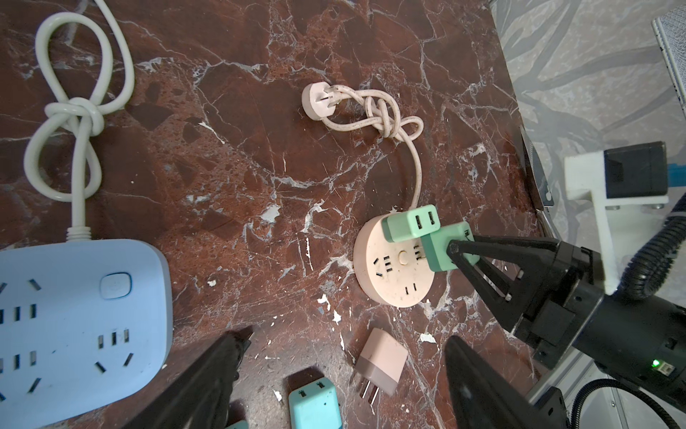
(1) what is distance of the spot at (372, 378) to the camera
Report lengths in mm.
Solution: I'd estimate 237 millimeters.
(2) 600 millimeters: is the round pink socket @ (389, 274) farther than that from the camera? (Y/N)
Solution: N
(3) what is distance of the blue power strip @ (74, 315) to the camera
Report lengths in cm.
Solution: Maybe 14.9 centimeters.
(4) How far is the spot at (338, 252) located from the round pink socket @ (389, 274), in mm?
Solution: I'd say 61 millimeters.
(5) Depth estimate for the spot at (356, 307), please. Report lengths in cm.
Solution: Looks like 27.0 centimeters.
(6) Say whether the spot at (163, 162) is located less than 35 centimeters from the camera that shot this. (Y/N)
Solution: Y
